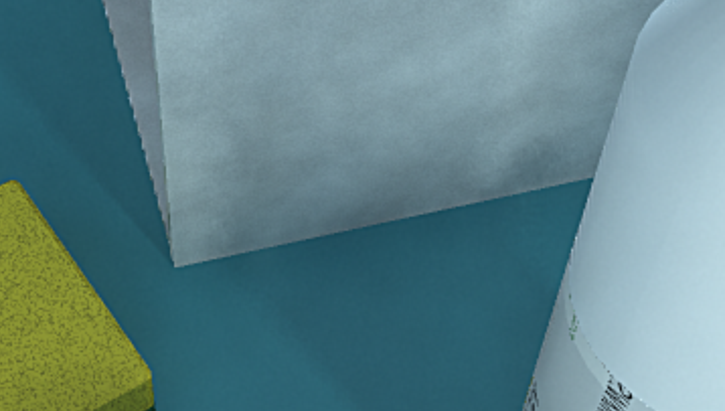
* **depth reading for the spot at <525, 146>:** 58.8 centimeters.
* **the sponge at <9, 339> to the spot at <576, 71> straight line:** 22.0 centimeters.
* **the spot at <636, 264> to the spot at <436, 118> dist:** 20.8 centimeters.
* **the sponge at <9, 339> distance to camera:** 53.0 centimeters.
